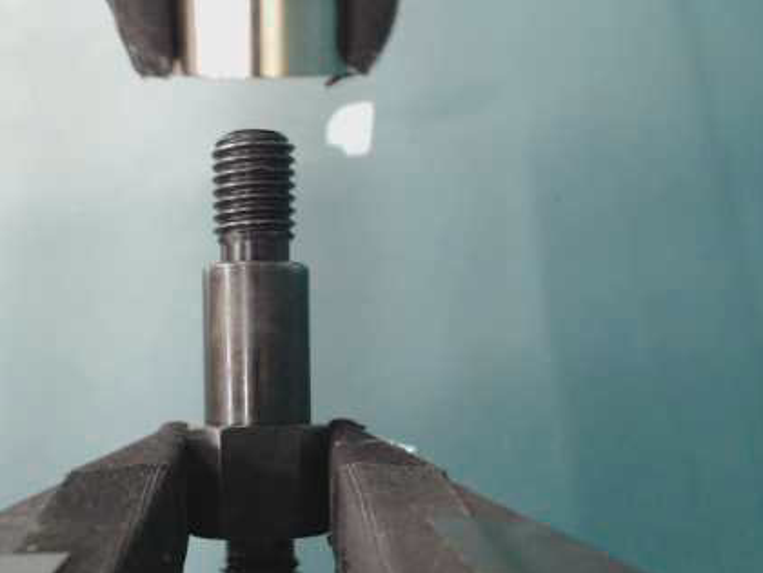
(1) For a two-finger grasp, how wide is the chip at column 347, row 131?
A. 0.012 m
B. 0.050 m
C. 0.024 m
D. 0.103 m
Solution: A. 0.012 m
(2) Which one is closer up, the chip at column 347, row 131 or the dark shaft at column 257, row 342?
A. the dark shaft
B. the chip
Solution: A. the dark shaft
